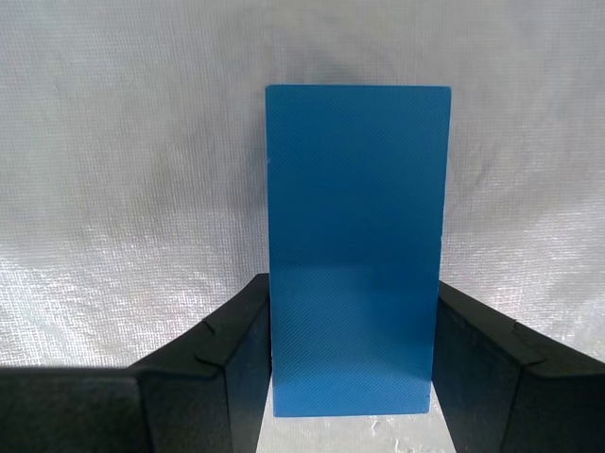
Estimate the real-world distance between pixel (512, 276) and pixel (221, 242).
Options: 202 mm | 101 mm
101 mm
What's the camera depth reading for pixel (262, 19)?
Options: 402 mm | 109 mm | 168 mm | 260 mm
109 mm
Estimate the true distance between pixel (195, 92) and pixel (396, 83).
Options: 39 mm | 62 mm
62 mm
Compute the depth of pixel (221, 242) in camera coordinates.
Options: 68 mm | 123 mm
123 mm
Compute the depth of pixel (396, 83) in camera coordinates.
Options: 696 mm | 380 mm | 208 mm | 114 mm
114 mm
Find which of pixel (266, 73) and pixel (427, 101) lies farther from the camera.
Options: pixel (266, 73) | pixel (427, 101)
pixel (266, 73)
